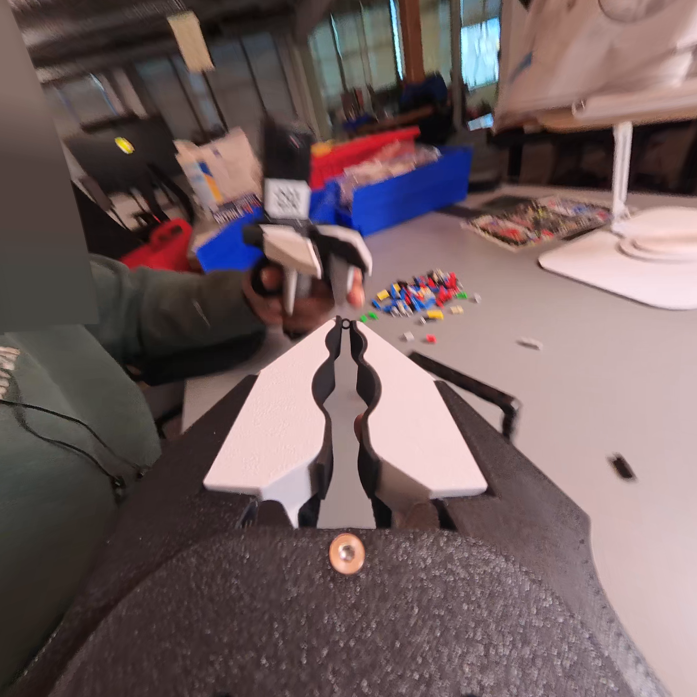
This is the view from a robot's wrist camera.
- How far is the spot at pixel [480, 426] to the spot at pixel [130, 125]? In metres, please. Reply in plain English.
- That's roughly 6.639 meters.
- Tell me how far into the scene the spot at pixel [480, 426] sits, measured from the camera. In metres, please. Reply in plain English.
- Around 0.078 meters.
- Need the closer of the spot at pixel [585, 392] and the spot at pixel [130, 125] to the camera. Reply in plain English.
- Looks like the spot at pixel [585, 392].
- How far is the spot at pixel [110, 372] from where the picture was taken? In metres, please. Reply in plain English.
- 0.307 meters from the camera.
- Check if the spot at pixel [497, 495] is closer to camera than the spot at pixel [588, 655]. (Y/N)
- N
- How far away from the viewer does the spot at pixel [79, 12] sit? In metres, please. Reply in plain English.
- I'd say 3.744 meters.
